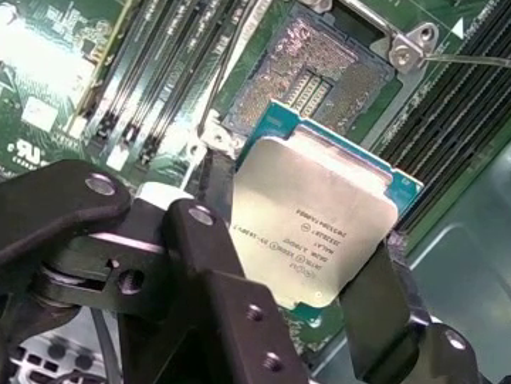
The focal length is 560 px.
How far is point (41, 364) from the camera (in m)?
0.318
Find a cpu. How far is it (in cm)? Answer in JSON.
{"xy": [311, 238], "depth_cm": 14.8}
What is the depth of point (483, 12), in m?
0.225
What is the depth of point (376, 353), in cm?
13.1
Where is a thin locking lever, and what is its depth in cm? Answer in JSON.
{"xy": [500, 61], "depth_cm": 23.4}
